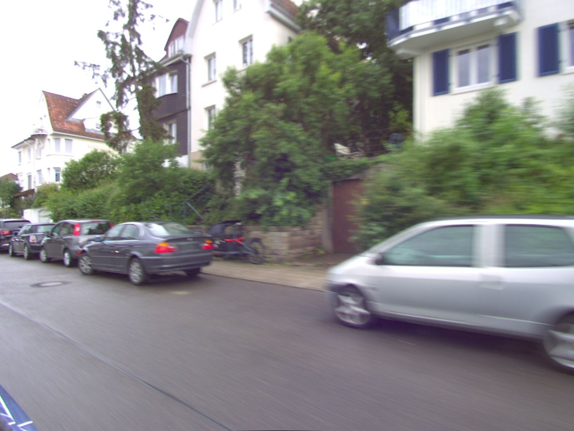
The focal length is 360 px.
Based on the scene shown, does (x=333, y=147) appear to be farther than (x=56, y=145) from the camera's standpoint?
No

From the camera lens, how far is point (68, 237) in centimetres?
1142

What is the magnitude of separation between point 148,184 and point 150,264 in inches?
383

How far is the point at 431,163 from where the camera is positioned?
8.68 m

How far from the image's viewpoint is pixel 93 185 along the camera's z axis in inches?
909

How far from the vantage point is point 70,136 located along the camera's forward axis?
3866 centimetres

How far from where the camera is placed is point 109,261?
28.8 ft

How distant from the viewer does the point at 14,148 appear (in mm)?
44221

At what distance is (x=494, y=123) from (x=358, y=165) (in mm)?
4166

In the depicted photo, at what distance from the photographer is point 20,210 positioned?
3668 cm

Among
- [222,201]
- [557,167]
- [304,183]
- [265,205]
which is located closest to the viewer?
[557,167]

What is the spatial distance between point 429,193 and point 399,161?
2.08 meters

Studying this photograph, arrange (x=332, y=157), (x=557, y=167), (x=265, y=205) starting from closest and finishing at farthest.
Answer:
(x=557, y=167) < (x=265, y=205) < (x=332, y=157)

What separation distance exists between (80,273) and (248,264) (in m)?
4.59

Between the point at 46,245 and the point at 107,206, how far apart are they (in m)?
5.11

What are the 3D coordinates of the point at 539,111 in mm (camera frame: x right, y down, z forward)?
(6668, -2662, 9594)

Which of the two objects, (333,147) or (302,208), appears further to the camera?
(333,147)

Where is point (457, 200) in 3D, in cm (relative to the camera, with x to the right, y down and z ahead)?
(357, -31, 755)

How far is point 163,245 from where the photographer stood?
25.5 ft

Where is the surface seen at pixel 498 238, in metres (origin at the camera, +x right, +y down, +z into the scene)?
(2.16, 0.23, 3.70)

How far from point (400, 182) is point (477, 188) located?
1572mm

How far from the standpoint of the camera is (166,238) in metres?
7.68

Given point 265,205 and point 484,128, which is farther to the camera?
point 265,205
